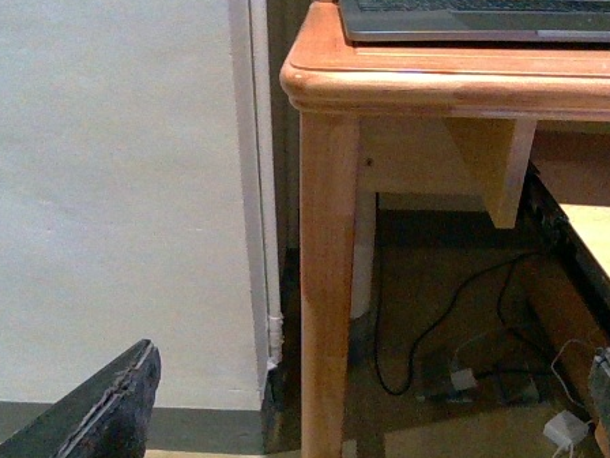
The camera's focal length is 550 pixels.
Assess if the spot at 302,81 is at a larger distance from the camera than the leg at 330,326. no
Assess if the spot at 221,216 is at a larger distance from the camera than the spot at 281,379. no
Assess if the spot at 390,383 is at a larger distance from the camera than the spot at 469,96. yes
Assess if the spot at 313,378 is at a larger distance from the camera than the spot at 524,217. yes
How far are the leg at 330,326 and the spot at 302,81 from each other? Roughly is fine. Don't use digits. twenty centimetres
Judging from the image, how far is the spot at 281,379 from the spot at 524,217? Roughly is fine. Don't use digits. seventy-three centimetres
Could you work out the distance between the spot at 221,216 and the spot at 469,96? Roughly is fine. Don't use digits. forty-eight centimetres
